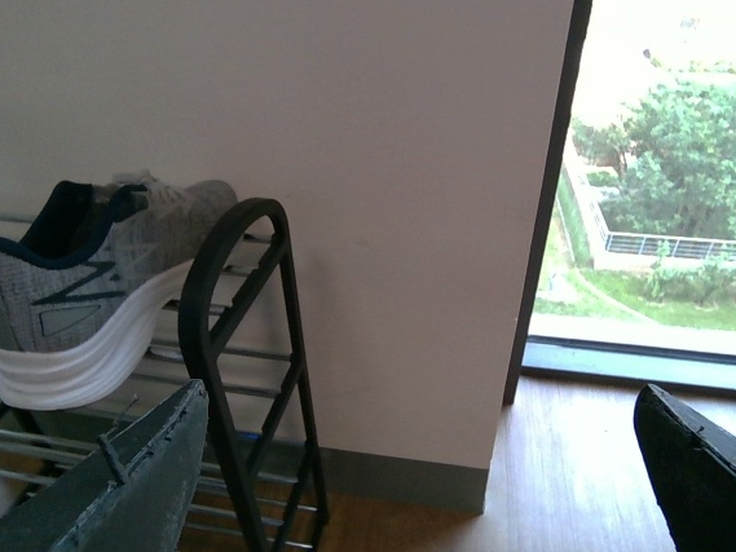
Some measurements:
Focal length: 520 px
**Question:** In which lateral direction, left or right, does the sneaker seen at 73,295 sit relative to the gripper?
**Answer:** Left.

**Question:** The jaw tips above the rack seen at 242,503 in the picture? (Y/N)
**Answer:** Y.

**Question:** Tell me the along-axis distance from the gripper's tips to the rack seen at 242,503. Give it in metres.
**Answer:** 0.225 metres.

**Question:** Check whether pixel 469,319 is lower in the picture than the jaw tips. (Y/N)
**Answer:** N.

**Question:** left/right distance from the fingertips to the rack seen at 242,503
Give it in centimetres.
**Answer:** 13.2 centimetres left.

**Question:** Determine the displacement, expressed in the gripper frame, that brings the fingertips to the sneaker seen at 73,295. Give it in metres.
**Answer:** 0.191 metres left, then 0.090 metres down, then 0.184 metres forward.

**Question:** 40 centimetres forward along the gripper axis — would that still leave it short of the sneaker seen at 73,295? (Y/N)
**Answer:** N.

